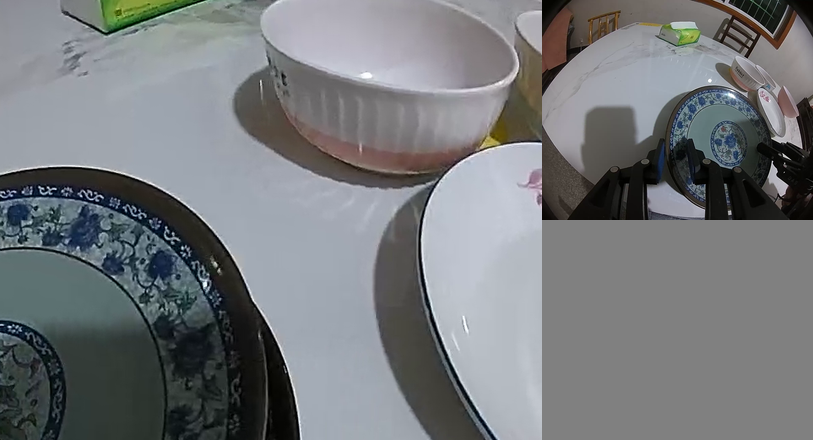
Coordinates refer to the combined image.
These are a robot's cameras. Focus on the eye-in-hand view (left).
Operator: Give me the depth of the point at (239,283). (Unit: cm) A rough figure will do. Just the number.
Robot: 14
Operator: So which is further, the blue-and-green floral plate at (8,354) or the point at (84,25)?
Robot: point at (84,25)
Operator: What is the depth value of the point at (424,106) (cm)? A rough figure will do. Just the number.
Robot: 18
